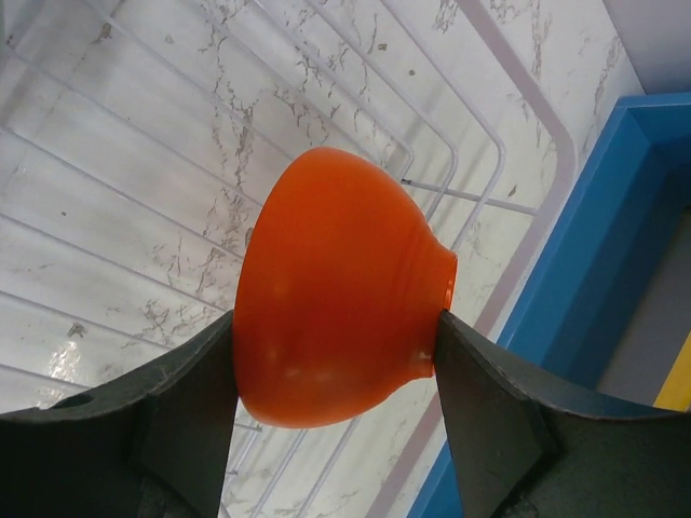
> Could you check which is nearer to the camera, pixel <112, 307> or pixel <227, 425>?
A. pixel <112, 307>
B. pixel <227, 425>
B.
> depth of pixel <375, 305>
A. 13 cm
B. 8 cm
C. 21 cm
A.
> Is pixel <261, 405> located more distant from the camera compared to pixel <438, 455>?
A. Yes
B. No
B.
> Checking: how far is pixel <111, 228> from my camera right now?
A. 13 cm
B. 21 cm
B.
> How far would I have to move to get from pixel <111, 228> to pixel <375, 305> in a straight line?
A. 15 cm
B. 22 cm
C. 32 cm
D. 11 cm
A.
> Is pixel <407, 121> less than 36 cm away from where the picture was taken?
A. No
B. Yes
B.
